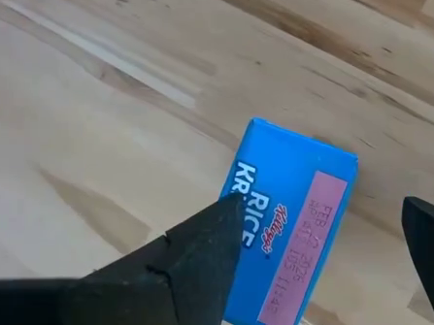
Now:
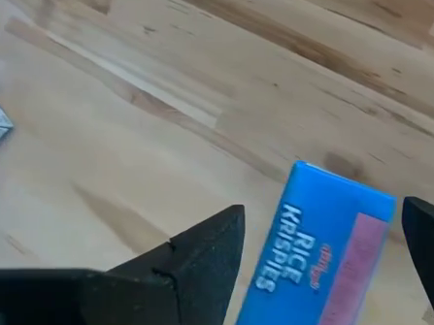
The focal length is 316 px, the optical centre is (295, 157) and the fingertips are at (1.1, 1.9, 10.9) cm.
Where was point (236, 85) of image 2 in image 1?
[217, 63]
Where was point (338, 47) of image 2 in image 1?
[326, 23]
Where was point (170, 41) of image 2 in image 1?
[145, 13]
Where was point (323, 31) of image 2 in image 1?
[310, 6]
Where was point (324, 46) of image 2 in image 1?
[311, 22]
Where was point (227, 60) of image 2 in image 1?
[207, 35]
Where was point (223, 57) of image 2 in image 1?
[203, 32]
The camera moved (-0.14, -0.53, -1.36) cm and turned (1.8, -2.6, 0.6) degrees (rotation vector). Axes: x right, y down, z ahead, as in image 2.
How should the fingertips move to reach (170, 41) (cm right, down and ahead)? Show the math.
In image 1: (145, 13)
Lens distortion: small
With the camera's turn undone = (145, 13) rotated by (-1.8, 2.6, -0.6) degrees = (163, 29)
Shift in y = 29 - 41 = -12 px
Pixels from centre = 29 - 157 = -128 px
Depth = (focal length * move down - pixels from centre * move ahead) / shift = (316 * (-0.53) - (-128) * (-1.36)) / (-12) = (-167.48 - 174.08) / (-12) = -341.56 / (-12) = 28.5 cm
Right of the camera ≈ -11.4 cm
Down from the camera ≈ -10.5 cm
Offset = (right, down, depth) - fingertips = (-11.4, -10.5, 28.5) - (1.1, 1.9, 10.9) = (-12.5, -12.4, 17.6) cm
Would the fingertips close on that exact spot? no
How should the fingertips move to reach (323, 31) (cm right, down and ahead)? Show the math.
In image 1: (310, 6)
Lens distortion: small
With the camera's turn undone = (310, 6) rotated by (-1.8, 2.6, -0.6) degrees = (323, 17)
Shift in y = 17 - 31 = -14 px
Pixels from centre = 17 - 157 = -140 px
Depth = (focal length * move down - pixels from centre * move ahead) / shift = (316 * (-0.53) - (-140) * (-1.36)) / (-14) = (-167.48 - 190.4) / (-14) = -357.88 / (-14) = 25.6 cm
Right of the camera = (x - centre x) * depth / focal length = (323 - 295) * 25.6 / 316 = 2.3 cm
Down from the camera = (y - centre y) * depth / focal length = (31 - 157) * 25.6 / 316 = -10.2 cm
Offset = (right, down, depth) - fingertips = (2.3, -10.2, 25.6) - (1.1, 1.9, 10.9) = (1.2, -12.1, 14.7) cm
Would the fingertips close on that exact spot? no
